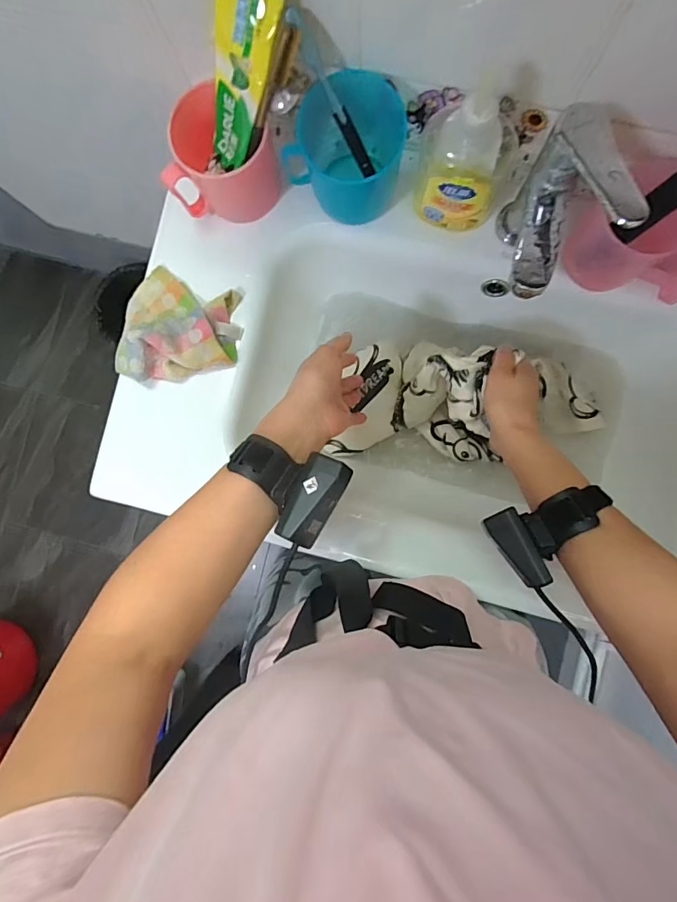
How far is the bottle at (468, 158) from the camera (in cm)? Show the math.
Edges: (483, 85), (453, 231)
Actual size ≈ 14.0 cm
Size in the image = √((483 - 453)² + (231 - 85)²) = 149 px
Focal length ≈ 460 px
Depth = focal length · actual size / size in the image = 460 · 14.0 / 149 = 43.2 cm
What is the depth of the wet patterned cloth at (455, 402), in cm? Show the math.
Edges: (354, 409), (603, 420)
Actual size ≈ 28.8 cm
Size in the image = √((603 - 354)² + (420 - 409)²) = 249 px
Depth = focal length · actual size / size in the image = 460 · 28.8 / 249 = 53.2 cm
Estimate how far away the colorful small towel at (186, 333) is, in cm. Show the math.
Edges: (121, 332), (243, 332)
Actual size ≈ 13.4 cm
Size in the image = 243 - 121 = 122 px
Depth = focal length · actual size / size in the image = 460 · 13.4 / 122 = 50.5 cm
